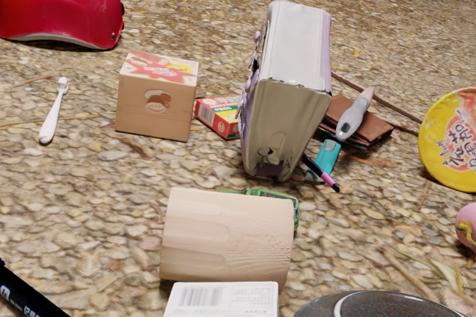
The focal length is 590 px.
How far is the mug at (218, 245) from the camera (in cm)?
52.3
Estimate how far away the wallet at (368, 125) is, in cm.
85.4
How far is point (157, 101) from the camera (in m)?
0.716
